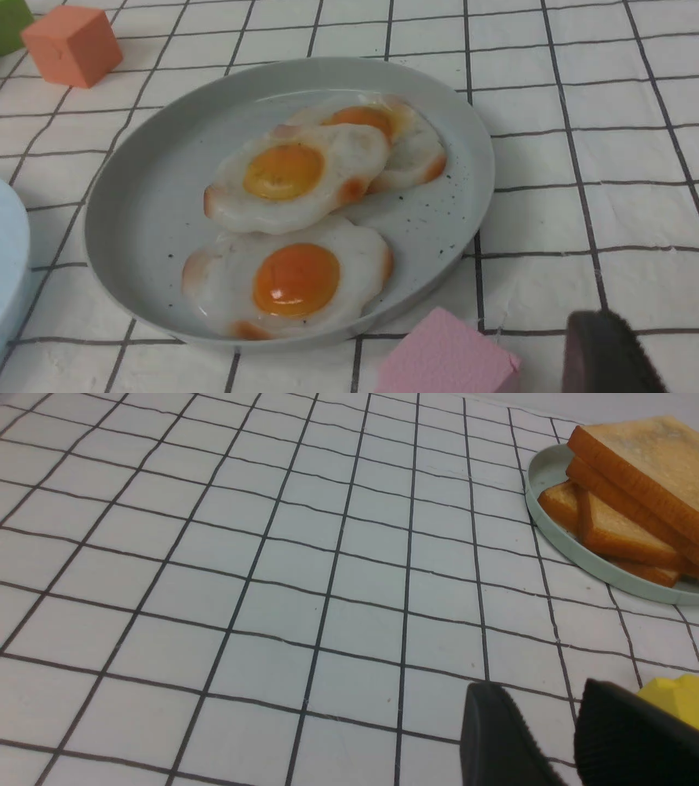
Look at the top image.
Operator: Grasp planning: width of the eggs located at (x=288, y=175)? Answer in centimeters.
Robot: 8.8
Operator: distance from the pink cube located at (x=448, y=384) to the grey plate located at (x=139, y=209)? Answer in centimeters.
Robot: 19.1
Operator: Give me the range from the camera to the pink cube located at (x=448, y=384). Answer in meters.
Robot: 0.222
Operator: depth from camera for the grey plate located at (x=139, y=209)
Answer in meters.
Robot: 0.343
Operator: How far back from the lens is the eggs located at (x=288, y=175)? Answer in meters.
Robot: 0.325
